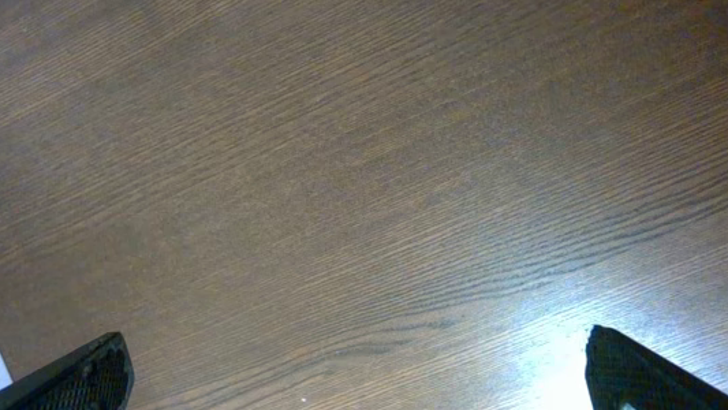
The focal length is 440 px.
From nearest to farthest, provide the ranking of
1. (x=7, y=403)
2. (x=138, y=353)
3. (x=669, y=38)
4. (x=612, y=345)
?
1. (x=7, y=403)
2. (x=612, y=345)
3. (x=669, y=38)
4. (x=138, y=353)

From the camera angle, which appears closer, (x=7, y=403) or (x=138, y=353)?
(x=7, y=403)

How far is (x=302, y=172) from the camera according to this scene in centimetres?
31.9

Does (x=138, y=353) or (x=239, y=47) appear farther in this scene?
(x=138, y=353)

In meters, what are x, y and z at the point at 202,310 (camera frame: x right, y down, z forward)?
(-0.121, 0.080, 0.329)

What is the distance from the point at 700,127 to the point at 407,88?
20.2 cm

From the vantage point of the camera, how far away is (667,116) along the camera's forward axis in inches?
12.27

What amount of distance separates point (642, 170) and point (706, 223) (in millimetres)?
58

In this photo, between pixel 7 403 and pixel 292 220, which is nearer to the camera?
pixel 7 403

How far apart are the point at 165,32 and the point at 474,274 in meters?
0.28

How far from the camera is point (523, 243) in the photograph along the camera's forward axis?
0.32 meters

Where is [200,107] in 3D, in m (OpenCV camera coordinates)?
(-0.120, -0.071, 0.317)

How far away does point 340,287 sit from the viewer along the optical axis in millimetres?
326

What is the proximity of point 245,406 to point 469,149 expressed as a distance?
0.833 ft

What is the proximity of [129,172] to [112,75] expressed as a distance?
73 millimetres

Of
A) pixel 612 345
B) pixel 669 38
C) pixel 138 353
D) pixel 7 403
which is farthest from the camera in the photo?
pixel 138 353

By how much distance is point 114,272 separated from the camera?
32.8 cm

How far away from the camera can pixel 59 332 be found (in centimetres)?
33.3

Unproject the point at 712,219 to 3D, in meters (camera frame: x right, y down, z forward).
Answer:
(0.242, 0.010, 0.317)

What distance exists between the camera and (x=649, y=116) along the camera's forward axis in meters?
0.31

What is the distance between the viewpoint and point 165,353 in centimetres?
33.3

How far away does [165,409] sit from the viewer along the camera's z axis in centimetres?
33.7

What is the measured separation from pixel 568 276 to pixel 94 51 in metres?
0.38
